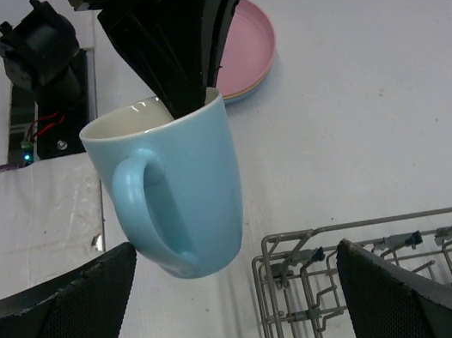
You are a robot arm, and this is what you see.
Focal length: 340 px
Give an estimate of the overall length of the blue mug at (168, 170).
Answer: 0.118 m
From the camera's point of view, is the pink plate at (248, 51) or the rack at (304, 315) farther away?
Answer: the pink plate
